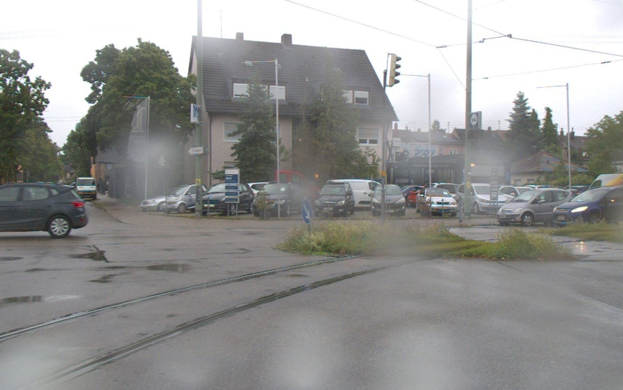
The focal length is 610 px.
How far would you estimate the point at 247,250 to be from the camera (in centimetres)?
1404

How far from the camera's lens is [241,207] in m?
31.5

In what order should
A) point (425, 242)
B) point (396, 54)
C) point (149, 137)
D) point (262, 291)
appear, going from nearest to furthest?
point (262, 291) < point (425, 242) < point (396, 54) < point (149, 137)

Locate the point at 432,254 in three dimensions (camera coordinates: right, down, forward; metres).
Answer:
(2.64, 1.24, 13.32)

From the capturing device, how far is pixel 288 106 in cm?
4868

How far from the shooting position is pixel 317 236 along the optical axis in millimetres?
14156

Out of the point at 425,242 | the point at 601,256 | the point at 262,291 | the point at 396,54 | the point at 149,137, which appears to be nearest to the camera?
the point at 262,291

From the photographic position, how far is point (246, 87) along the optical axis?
4795cm

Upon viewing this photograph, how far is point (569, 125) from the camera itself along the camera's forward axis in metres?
33.6

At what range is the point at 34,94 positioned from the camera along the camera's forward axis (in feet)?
155

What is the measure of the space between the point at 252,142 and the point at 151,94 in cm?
751

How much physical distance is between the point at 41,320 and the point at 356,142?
4238 cm

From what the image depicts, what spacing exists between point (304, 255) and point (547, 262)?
5282 mm

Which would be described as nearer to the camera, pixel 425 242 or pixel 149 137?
pixel 425 242

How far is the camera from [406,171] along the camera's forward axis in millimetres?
51356

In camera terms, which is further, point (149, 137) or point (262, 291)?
point (149, 137)

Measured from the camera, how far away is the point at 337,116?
152ft

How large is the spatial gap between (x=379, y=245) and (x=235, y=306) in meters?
7.26

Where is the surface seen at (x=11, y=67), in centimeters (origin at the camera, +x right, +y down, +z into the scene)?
(-2211, -894, 4428)

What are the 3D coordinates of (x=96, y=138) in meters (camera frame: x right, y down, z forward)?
(-18.15, -4.56, 50.96)

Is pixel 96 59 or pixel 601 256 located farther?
pixel 96 59

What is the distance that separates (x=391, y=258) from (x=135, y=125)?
97.0 ft

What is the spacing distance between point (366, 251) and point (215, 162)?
34617mm
